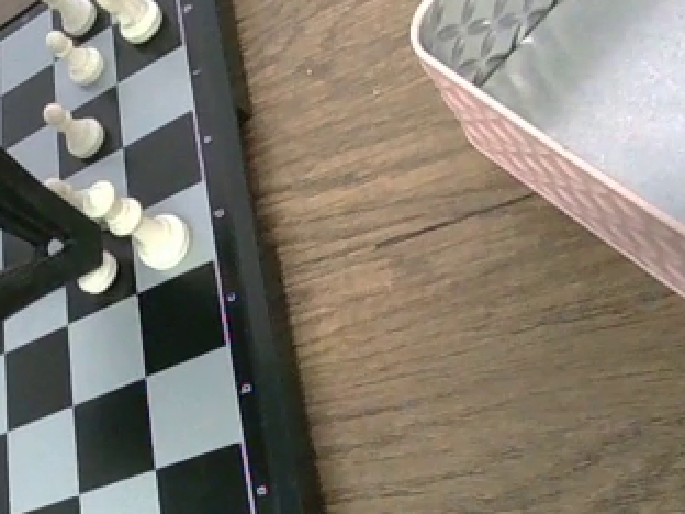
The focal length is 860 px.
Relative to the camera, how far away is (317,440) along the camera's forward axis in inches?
10.14

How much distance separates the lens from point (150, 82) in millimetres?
328

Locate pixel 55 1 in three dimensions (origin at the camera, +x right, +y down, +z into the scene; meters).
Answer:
(-0.117, -0.104, 0.346)

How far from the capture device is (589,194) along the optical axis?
216mm

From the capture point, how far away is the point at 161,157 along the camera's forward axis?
31.0 centimetres

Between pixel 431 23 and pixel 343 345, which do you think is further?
pixel 343 345

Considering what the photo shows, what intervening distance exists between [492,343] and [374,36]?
123 mm

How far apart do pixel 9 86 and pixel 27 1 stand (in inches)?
2.78

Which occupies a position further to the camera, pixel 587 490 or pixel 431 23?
pixel 431 23

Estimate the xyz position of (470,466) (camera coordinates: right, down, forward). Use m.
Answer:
(0.034, 0.057, 0.235)

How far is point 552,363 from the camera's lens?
0.24m

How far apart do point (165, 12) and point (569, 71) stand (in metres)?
0.16

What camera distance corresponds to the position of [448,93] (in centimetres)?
24.0

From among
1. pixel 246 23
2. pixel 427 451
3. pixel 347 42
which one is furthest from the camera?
pixel 246 23

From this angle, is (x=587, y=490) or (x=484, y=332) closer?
(x=587, y=490)

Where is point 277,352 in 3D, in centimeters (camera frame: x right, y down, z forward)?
(-2.0, 2.9, 26.0)

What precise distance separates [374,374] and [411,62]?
0.353 feet

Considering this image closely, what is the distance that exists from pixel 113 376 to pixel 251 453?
63 millimetres

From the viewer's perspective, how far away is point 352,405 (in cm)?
25.8

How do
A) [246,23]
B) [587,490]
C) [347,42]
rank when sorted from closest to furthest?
[587,490]
[347,42]
[246,23]

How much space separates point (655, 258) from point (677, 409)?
38 mm

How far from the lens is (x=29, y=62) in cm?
36.9

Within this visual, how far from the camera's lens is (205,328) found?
271 mm
